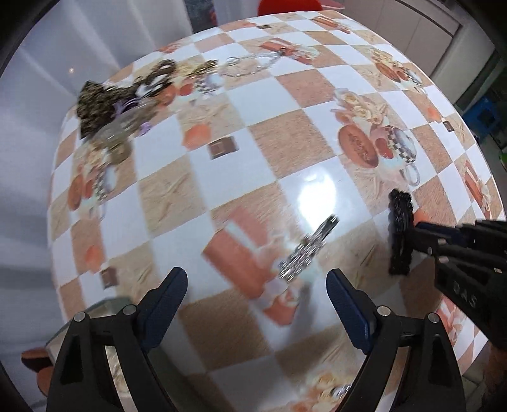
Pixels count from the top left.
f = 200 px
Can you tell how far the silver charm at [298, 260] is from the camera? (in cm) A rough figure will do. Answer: 15 centimetres
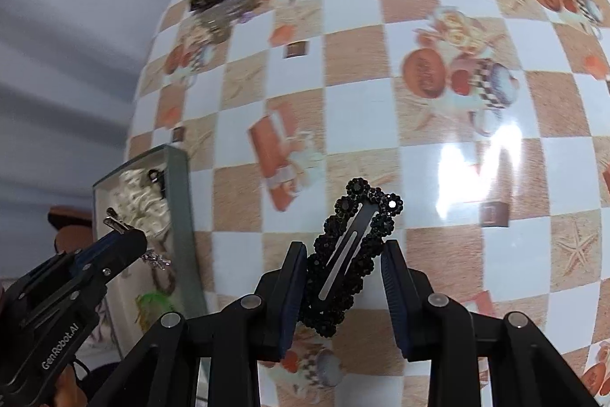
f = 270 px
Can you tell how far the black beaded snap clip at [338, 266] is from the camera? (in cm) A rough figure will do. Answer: 12 centimetres
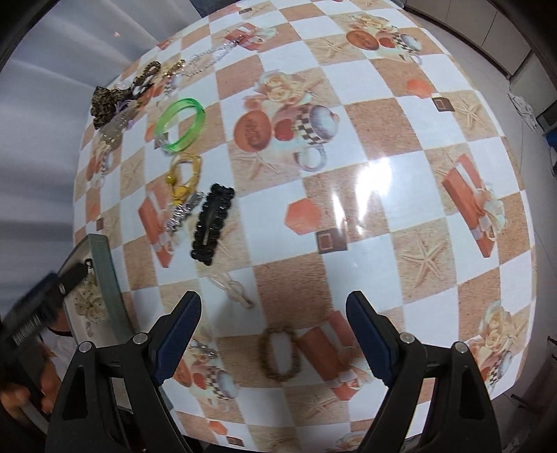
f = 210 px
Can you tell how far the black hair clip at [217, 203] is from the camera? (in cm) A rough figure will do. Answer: 20 centimetres
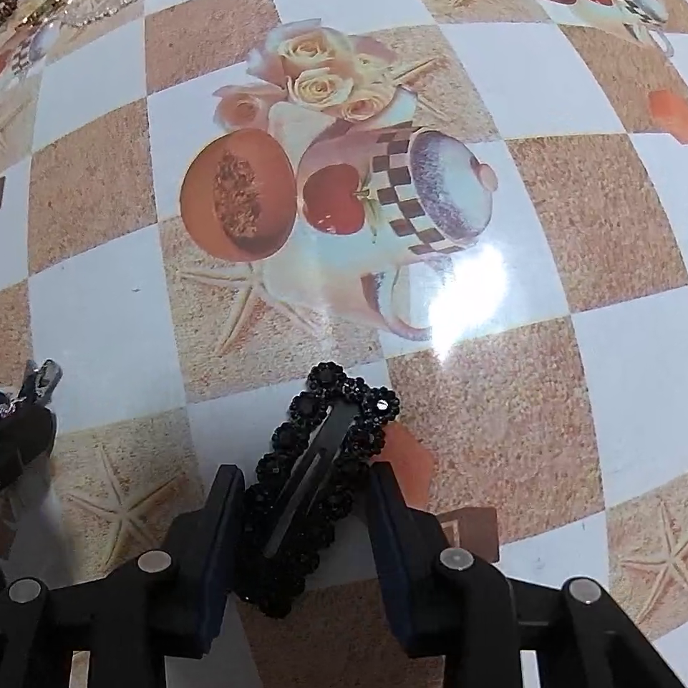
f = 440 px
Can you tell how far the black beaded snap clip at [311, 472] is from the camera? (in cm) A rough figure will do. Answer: 12 centimetres
